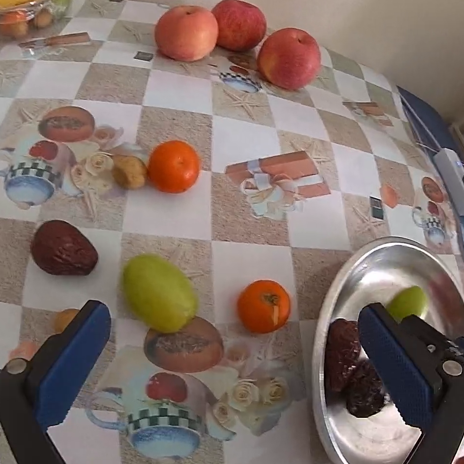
Operator: If you trim the photo inward from its left edge, which gets cut off first, the green fruit seen at (157, 290) or the brown fruit seen at (60, 249)?
Robot: the brown fruit
Operator: Poking the brown fruit seen at (60, 249) so it moves toward the image's vertical centre line: right or left side?
Robot: left
